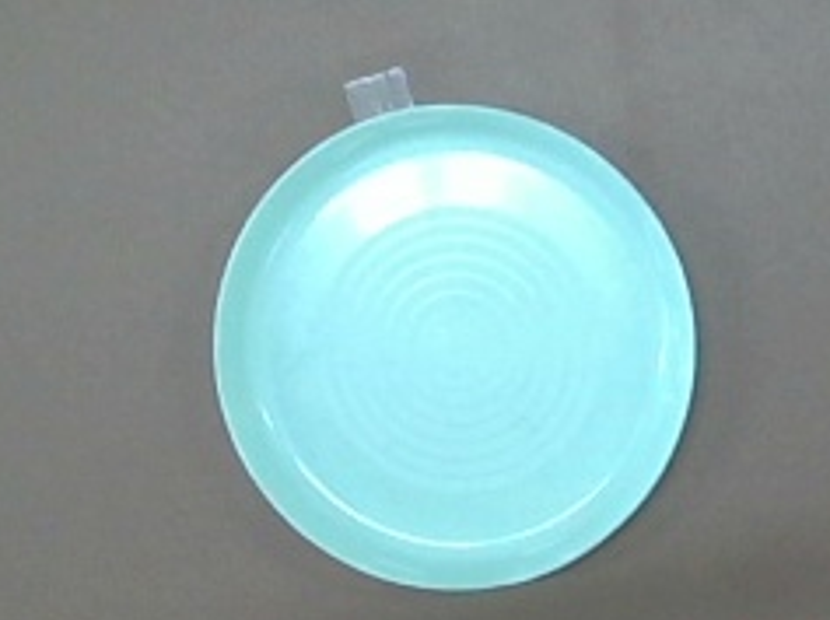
Can you estimate how wide the green plate actually is?

~18.5 centimetres

